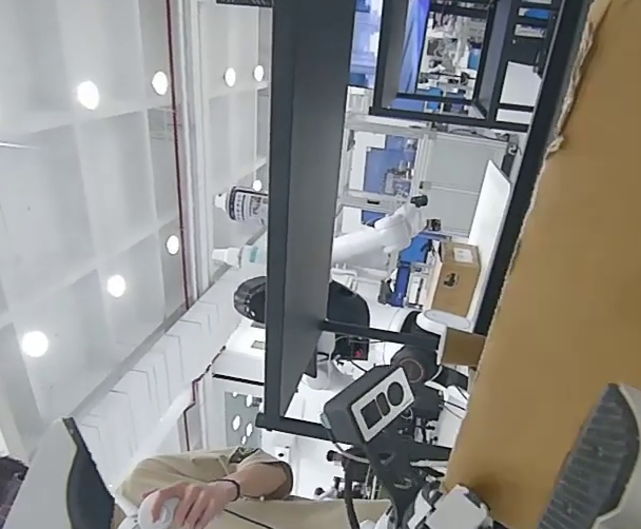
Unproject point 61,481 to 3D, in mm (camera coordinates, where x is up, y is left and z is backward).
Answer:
(-41, 49, -92)

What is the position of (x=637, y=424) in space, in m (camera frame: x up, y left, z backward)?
(-0.027, -0.053, -0.078)

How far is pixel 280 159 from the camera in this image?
0.60 meters

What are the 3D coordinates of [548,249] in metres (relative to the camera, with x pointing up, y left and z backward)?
(0.005, -0.092, -0.208)

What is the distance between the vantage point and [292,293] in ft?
2.22

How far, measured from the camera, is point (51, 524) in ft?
0.28

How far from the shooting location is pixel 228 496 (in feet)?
2.64

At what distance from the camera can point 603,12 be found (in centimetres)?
17.4

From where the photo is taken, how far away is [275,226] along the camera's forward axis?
0.62 metres

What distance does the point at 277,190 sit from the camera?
0.61 m

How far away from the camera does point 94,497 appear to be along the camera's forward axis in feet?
0.32

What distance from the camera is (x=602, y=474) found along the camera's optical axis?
7.8 centimetres
